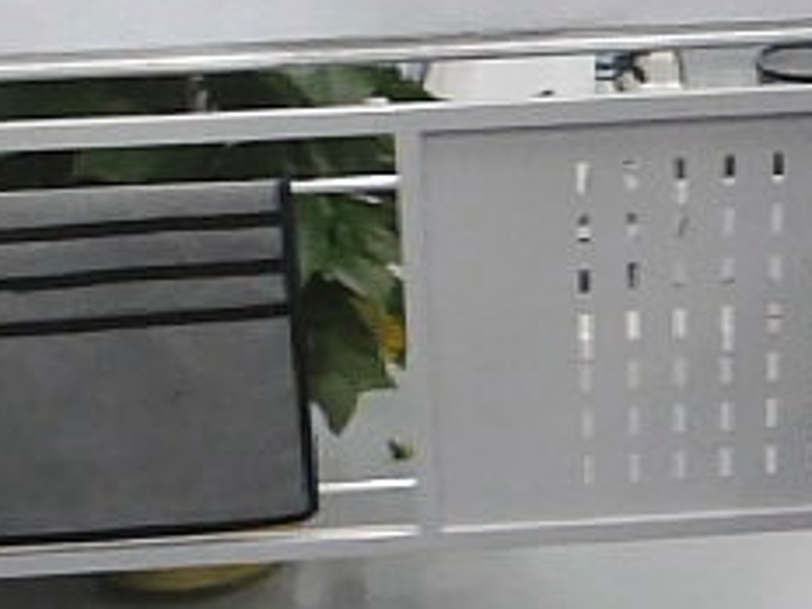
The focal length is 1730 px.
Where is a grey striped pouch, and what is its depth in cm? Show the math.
Location: (22, 362)
Edge pixels: (30, 192), (50, 542)
Apparent size = sqrt((50 - 30)**2 + (542 - 192)**2) = 351 px
Physical size ~ 29.2 cm
Depth = focal length * physical size / apparent size = 1730 * 29.2 / 351 = 143.9 cm
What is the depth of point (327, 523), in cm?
143.3
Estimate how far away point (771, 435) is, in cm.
137.8
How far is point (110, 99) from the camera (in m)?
1.448
